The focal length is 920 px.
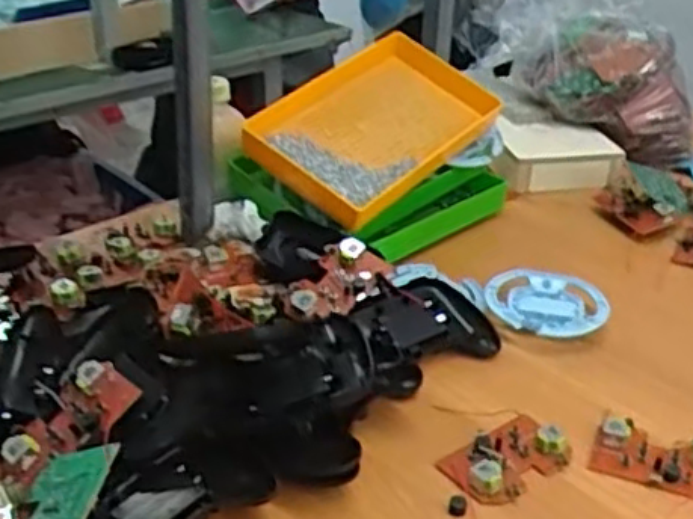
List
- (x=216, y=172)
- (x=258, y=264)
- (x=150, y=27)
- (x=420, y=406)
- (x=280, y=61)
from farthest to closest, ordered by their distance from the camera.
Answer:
(x=280, y=61) > (x=150, y=27) > (x=216, y=172) > (x=258, y=264) > (x=420, y=406)

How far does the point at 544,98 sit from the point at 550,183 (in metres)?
0.124

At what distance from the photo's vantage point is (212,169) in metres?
0.892

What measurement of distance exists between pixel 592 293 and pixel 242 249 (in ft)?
1.043

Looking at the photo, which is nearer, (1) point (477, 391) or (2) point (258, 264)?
(1) point (477, 391)

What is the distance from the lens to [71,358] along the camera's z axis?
0.654m

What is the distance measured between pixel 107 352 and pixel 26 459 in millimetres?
94

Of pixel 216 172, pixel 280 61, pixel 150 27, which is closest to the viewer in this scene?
pixel 216 172

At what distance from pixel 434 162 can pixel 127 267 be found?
0.314 metres

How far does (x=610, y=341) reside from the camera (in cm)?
77.1

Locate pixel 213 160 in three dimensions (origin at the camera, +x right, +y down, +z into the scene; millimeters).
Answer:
(-128, -96, 888)

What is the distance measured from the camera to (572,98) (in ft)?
3.576

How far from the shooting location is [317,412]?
616 millimetres

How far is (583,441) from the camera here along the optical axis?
0.660m

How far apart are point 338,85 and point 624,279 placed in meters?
0.342

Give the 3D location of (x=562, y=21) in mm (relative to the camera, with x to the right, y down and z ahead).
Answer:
(271, -298, 1142)

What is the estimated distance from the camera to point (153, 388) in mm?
614

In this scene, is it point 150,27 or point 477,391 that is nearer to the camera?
point 477,391

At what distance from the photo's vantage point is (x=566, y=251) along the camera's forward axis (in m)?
0.943

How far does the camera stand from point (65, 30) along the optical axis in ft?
4.194

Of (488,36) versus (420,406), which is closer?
(420,406)

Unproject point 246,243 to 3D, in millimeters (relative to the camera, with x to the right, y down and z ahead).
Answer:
(-89, -14, 822)
